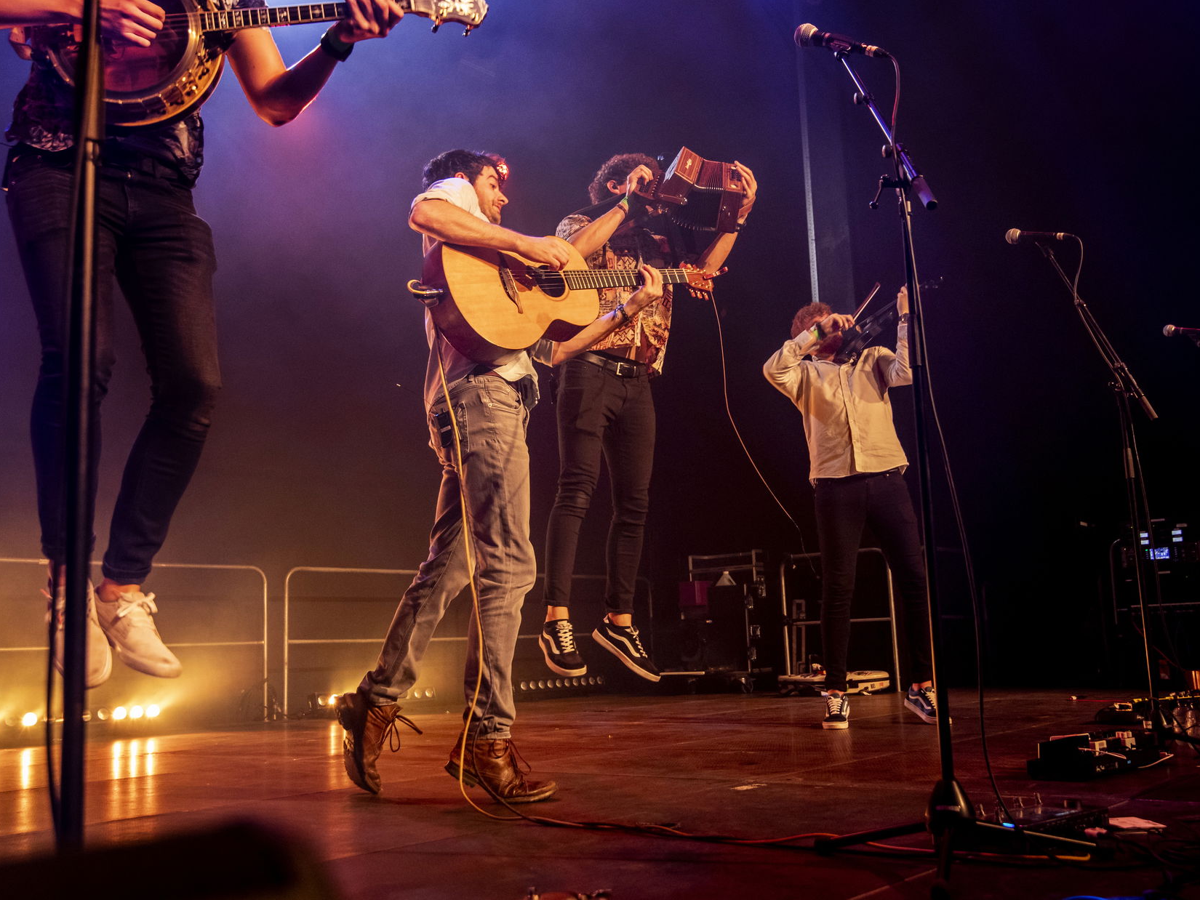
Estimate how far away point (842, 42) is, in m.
2.637
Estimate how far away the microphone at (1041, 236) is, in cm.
405.5
